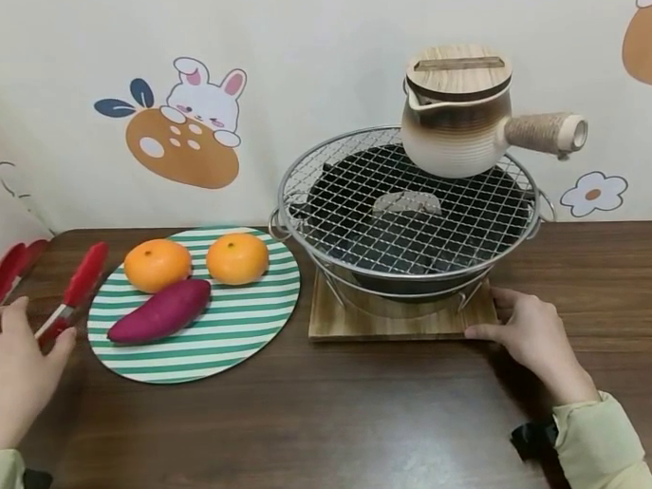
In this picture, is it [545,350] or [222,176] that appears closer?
[545,350]

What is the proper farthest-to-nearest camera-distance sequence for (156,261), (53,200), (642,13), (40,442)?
(53,200) → (156,261) → (40,442) → (642,13)

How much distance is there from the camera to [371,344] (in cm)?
50.3

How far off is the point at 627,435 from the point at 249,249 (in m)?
0.440

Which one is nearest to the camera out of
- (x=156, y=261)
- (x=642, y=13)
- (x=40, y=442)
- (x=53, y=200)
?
(x=642, y=13)

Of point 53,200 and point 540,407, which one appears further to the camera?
point 53,200

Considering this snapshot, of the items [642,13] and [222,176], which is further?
[222,176]

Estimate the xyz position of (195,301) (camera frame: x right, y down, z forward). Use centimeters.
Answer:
(-14.9, 7.2, 54.4)

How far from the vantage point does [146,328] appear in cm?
51.6

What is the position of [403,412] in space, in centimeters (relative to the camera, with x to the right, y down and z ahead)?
(8.1, 19.1, 45.6)

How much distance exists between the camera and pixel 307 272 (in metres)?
0.586

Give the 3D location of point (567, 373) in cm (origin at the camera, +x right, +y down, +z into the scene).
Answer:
(21.3, 12.8, 37.1)

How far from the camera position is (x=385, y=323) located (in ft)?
1.635

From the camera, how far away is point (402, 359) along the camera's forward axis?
494mm

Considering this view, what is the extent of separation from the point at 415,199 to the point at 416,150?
5.5 centimetres

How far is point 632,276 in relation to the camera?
530mm

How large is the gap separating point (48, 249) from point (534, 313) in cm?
65.4

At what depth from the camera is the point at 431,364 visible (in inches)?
19.15

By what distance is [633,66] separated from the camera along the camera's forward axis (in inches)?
16.49

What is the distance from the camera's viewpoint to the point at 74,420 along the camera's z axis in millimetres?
498

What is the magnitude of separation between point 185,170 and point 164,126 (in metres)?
0.069

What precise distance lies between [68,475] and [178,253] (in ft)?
0.865

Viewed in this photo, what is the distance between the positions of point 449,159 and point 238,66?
24.7 centimetres
